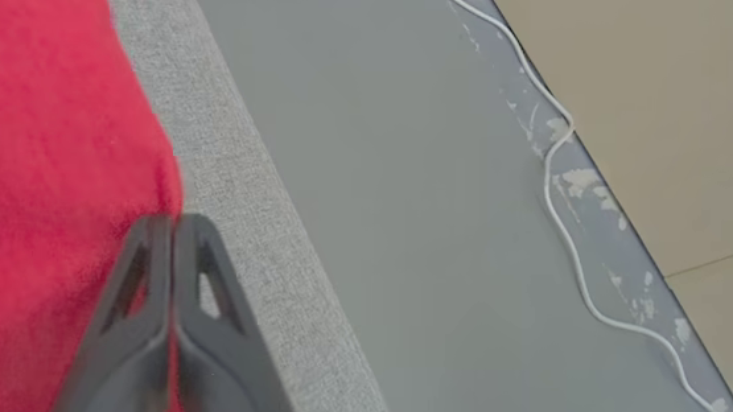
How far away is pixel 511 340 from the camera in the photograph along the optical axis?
29.34 inches

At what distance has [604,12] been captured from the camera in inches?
35.26

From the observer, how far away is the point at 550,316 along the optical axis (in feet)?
2.58

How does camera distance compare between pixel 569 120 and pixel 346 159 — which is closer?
pixel 346 159

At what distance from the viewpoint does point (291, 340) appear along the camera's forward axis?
0.24 m

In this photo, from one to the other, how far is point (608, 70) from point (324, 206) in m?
0.45

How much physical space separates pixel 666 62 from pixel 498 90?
0.18 meters

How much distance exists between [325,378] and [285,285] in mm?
35

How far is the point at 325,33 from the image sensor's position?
770 mm

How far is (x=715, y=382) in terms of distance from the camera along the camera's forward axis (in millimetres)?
884

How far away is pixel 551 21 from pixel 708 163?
25.8 centimetres

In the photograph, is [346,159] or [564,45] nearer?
[346,159]

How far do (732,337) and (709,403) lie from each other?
83mm

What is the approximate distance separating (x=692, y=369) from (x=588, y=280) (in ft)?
0.53

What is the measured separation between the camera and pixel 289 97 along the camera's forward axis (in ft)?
2.30

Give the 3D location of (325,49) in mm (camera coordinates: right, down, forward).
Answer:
(-46, -182, 759)

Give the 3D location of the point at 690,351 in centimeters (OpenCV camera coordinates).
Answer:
(36.8, 16.8, 88.3)

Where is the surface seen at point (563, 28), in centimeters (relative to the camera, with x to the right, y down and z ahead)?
(25.5, -23.8, 93.9)

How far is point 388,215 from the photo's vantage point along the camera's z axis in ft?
2.35

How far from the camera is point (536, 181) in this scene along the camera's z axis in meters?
0.86
